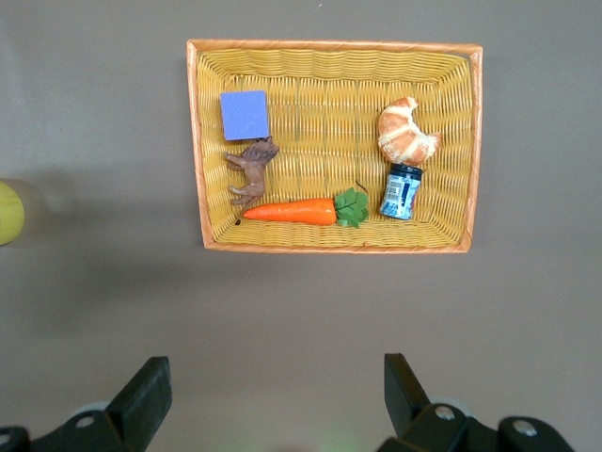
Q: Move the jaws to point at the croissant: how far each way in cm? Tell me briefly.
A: 15.9 cm to the right and 13.4 cm up, then it's aligned.
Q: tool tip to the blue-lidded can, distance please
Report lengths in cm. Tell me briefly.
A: About 41.8 cm straight-line.
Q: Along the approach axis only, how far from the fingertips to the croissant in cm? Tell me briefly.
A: Roughly 36.9 cm.
